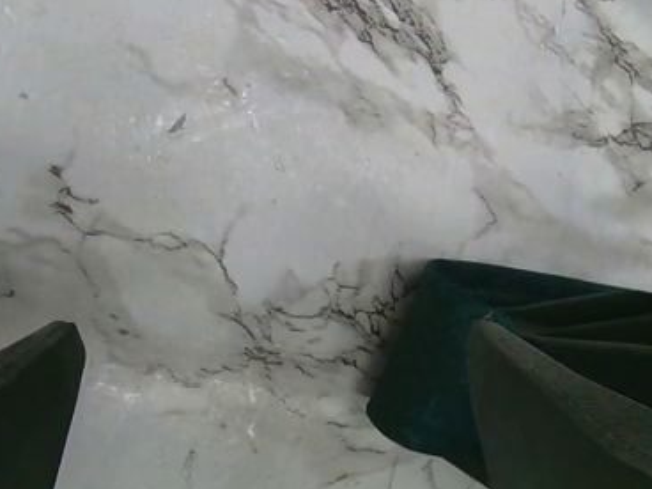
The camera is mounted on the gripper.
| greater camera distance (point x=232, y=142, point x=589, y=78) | point x=589, y=78 |
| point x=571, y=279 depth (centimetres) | 28.7 |
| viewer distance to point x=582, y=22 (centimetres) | 27.2 |
